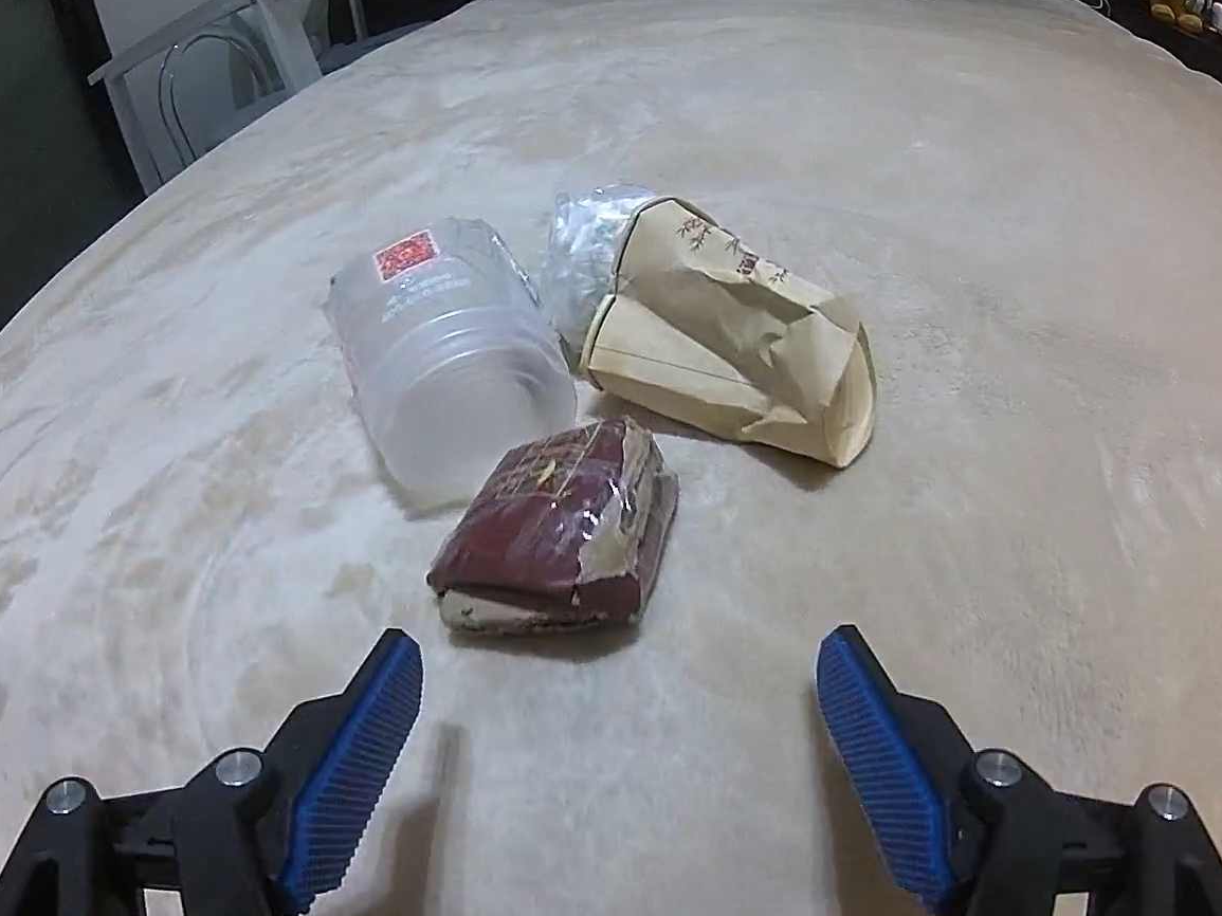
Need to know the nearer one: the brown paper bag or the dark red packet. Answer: dark red packet
